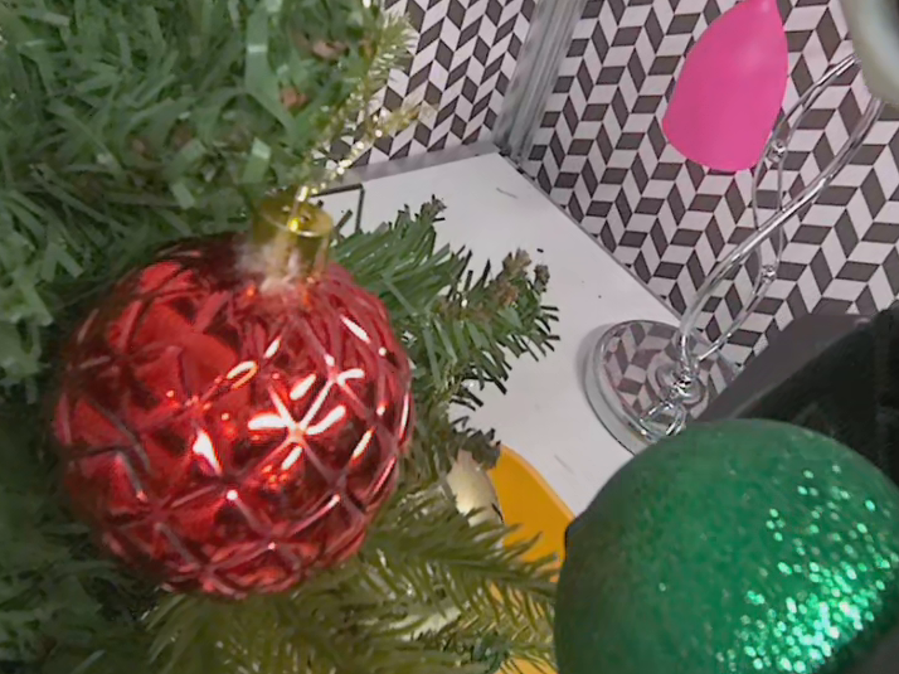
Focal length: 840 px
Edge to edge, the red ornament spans 4.9 centimeters.
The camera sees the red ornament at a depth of 11.3 centimeters.
